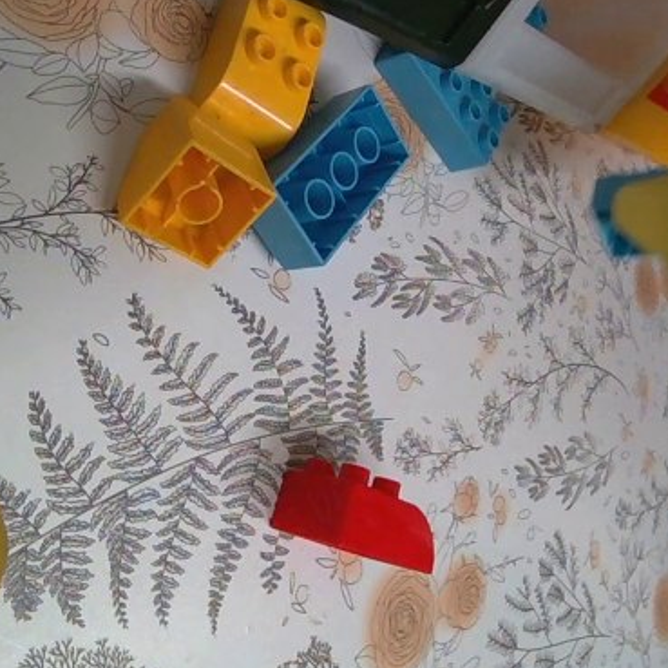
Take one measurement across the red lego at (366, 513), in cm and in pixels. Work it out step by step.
Real size ≈ 5.3 cm
Endpoints: (281, 487), (434, 534)
Size in pixels = √((434 - 281)² + (534 - 487)²) = 160 px
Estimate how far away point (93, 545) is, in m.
0.185
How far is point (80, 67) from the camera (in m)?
0.196
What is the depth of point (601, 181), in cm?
28.6
